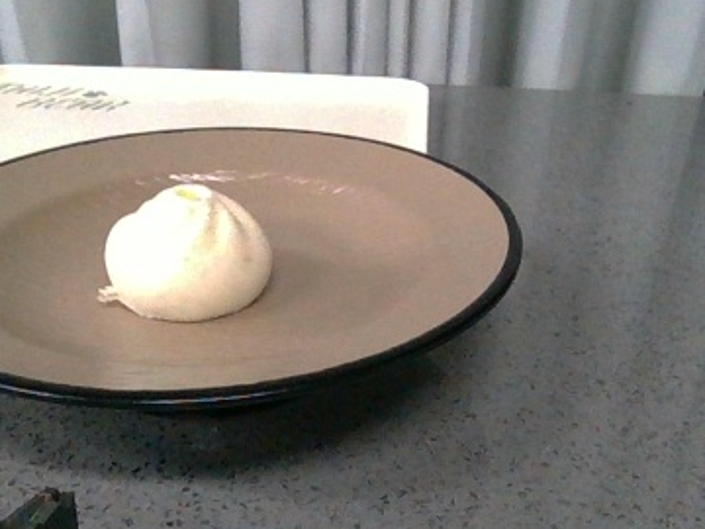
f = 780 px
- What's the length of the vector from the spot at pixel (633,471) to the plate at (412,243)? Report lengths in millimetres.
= 116
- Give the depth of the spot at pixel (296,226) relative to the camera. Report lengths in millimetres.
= 337
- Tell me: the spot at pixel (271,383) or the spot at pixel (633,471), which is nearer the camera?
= spot at pixel (271,383)
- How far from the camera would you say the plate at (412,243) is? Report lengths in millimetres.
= 304
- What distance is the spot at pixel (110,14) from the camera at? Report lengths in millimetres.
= 740
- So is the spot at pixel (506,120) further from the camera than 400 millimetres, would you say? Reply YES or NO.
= YES
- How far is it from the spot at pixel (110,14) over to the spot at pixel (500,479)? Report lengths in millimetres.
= 649
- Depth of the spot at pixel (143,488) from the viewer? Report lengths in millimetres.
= 219
